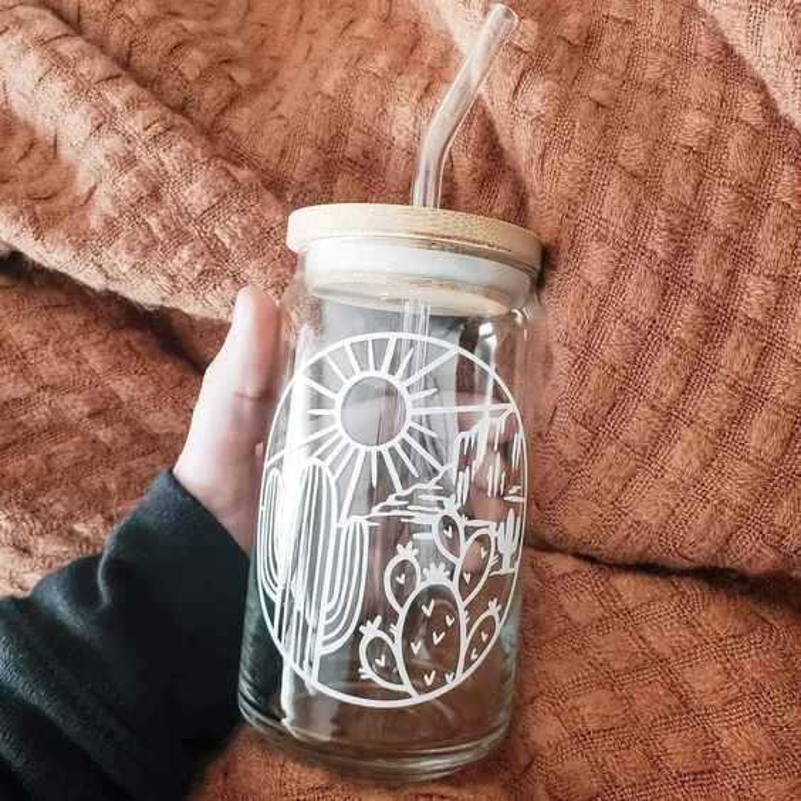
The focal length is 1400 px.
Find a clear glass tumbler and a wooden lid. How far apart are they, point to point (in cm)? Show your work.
Clear glass tumbler: at (392, 494), depth ≈ 38.3 cm
Wooden lid: at (415, 229), depth ≈ 36.7 cm
Gap across the image ≈ 7.1 cm
Depth gap = 38.3 - 36.7 = 1.6 cm
Distance = √(gap across the image² + depth gap²) = √(7.1² + 1.6²) = 7.3 cm
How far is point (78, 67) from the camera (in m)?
0.461
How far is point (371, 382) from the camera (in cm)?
38.5
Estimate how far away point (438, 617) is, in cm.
39.0
